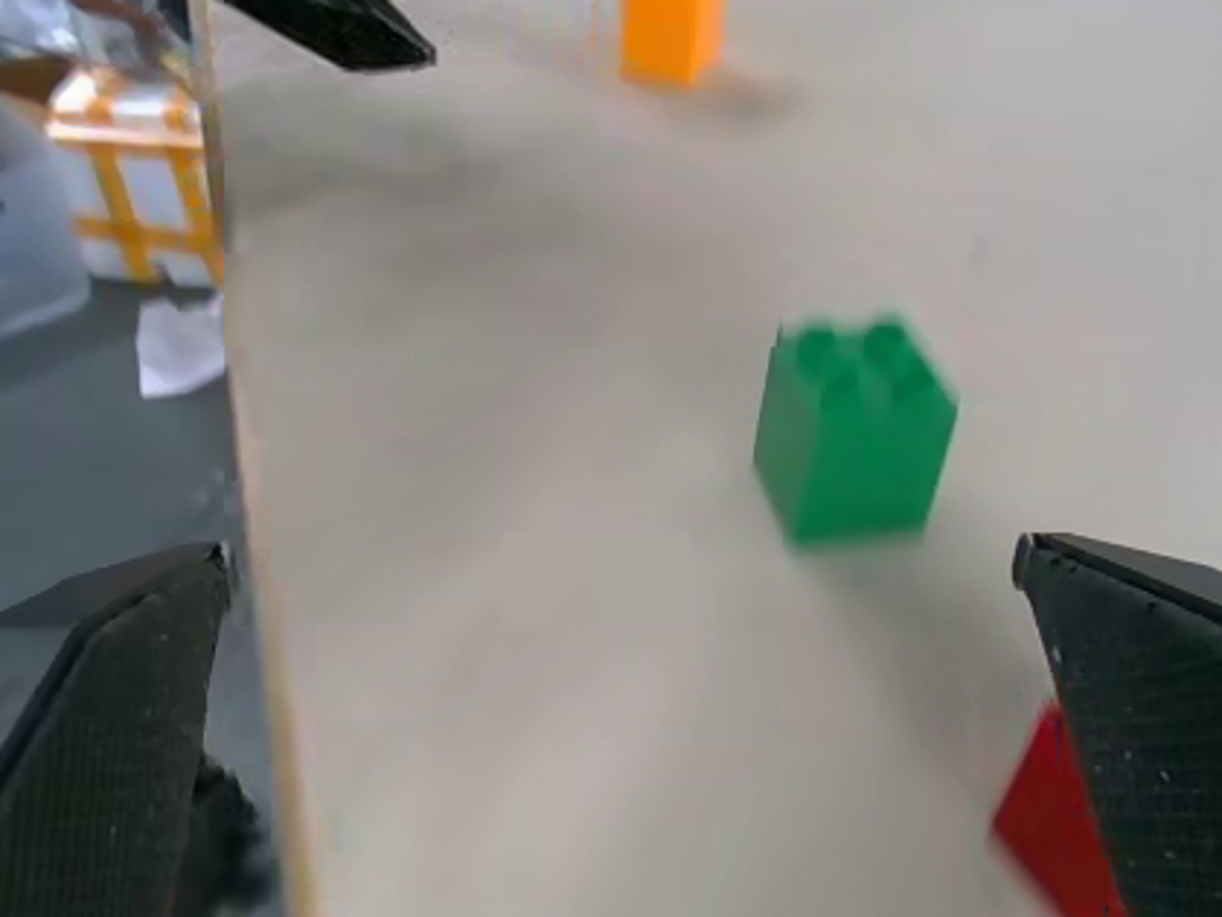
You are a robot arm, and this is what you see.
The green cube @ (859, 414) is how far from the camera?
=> approximately 23.3 cm
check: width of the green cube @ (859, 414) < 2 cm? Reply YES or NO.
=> NO
